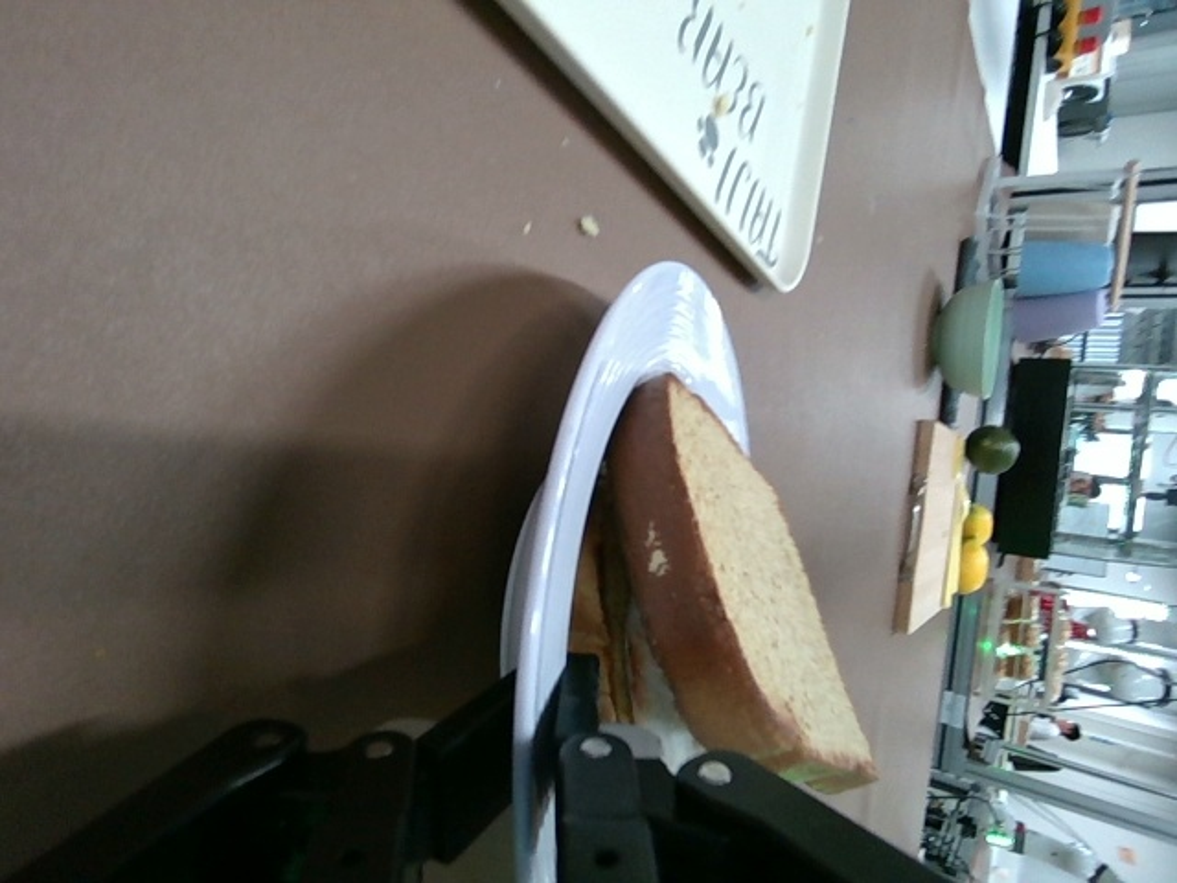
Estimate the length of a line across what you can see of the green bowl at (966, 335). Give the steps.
Physical span ≈ 11.5 cm
Edges: (961, 390), (972, 286)
Span in the image = √((972 - 961)² + (390 - 286)²) = 105 px
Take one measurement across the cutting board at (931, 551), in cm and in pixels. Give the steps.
Physical span ≈ 23.6 cm
Edges: (922, 624), (947, 427)
Span in the image = √((947 - 922)² + (624 - 427)²) = 199 px
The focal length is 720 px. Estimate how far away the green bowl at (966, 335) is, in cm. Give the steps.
Depth = focal length × physical span / span in the image = 720 × 11.5 / 105 = 78.9 cm
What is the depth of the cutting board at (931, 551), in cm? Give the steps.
Depth = focal length × physical span / span in the image = 720 × 23.6 / 199 = 85.4 cm
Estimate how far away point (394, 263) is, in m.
0.171
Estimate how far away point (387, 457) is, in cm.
17.4
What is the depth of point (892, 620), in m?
0.773
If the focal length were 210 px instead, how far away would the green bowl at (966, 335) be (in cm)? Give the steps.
Depth = focal length × physical span / span in the image = 210 × 11.5 / 105 = 23.0 cm
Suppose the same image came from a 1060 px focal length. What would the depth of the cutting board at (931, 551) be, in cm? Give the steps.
Depth = focal length × physical span / span in the image = 1060 × 23.6 / 199 = 125.7 cm
